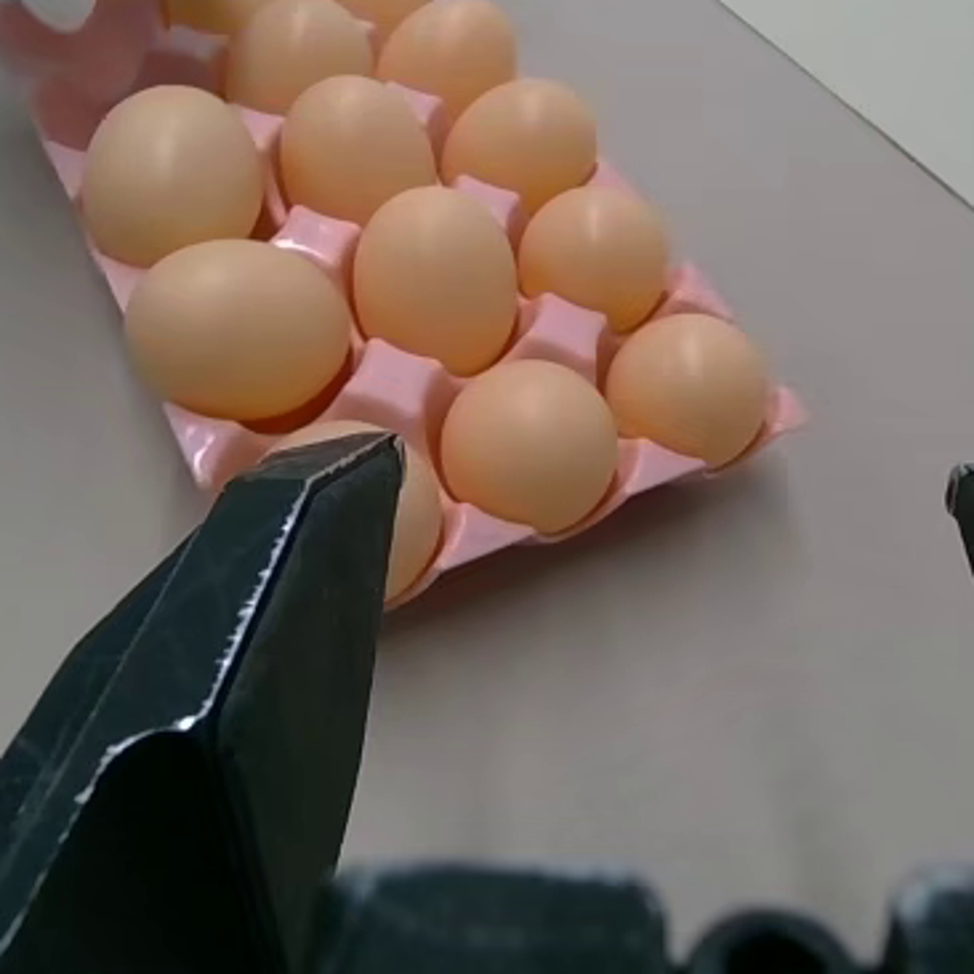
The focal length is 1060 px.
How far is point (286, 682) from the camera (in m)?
0.07
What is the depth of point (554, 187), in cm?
29.8
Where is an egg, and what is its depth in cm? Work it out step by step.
Location: (530, 432)
Edges: (448, 412), (613, 470)
Span in pixels = sqrt((613 - 448)^2 + (470 - 412)^2) = 175 px
True span ≈ 3.9 cm
Depth = focal length * true span / span in pixels = 1060 * 3.9 / 175 = 23.6 cm
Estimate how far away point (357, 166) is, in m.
0.27
